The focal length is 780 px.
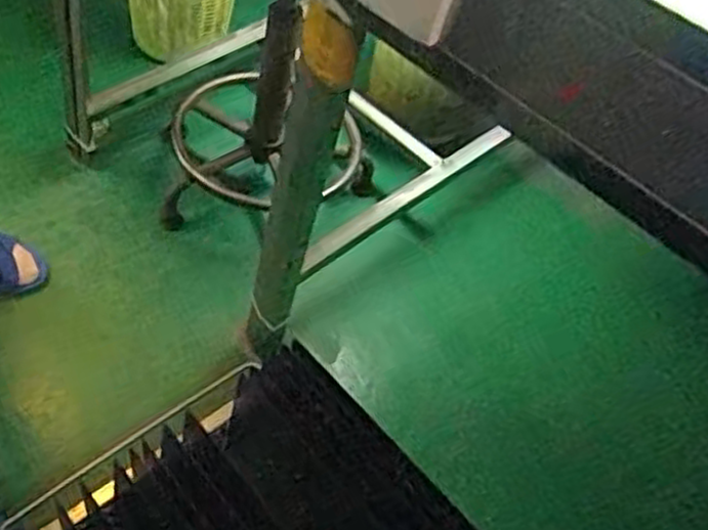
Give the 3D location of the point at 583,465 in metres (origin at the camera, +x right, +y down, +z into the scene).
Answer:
(0.348, 0.311, 1.312)

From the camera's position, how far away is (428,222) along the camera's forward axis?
1.514m

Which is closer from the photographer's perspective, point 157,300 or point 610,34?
point 610,34

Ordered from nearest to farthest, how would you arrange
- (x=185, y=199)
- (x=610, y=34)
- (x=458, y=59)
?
1. (x=610, y=34)
2. (x=458, y=59)
3. (x=185, y=199)

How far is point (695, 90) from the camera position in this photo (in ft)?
1.723

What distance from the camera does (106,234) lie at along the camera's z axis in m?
1.315

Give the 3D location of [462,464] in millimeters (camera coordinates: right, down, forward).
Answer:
(181, 348, 1438)

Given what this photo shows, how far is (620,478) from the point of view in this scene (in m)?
1.268

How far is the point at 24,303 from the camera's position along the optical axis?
1.203 meters

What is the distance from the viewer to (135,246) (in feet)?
4.315

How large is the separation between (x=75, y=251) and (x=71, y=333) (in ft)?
0.531

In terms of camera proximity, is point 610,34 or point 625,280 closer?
point 610,34

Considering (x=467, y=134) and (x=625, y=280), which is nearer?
(x=625, y=280)

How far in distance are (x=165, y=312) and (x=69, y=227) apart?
0.798 ft

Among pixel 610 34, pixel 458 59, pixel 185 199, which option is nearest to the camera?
pixel 610 34

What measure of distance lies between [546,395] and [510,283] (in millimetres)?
195

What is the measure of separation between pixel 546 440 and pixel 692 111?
90.8cm

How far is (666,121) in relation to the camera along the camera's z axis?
0.543m

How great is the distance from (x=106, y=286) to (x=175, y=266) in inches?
4.82

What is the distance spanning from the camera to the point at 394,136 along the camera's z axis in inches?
54.04

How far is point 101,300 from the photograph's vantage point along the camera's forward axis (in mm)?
1250

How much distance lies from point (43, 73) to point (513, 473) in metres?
1.078

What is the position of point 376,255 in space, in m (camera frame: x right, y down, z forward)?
(0.037, -0.020, 1.561)
